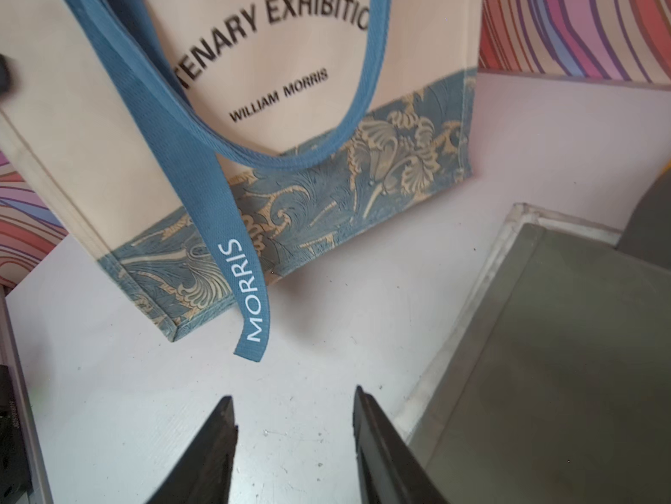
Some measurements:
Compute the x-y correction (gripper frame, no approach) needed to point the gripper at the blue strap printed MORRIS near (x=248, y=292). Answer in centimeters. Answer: left: 4.3 cm, down: 5.0 cm
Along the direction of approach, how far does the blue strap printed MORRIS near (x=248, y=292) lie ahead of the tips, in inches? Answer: approx. 5.3 in
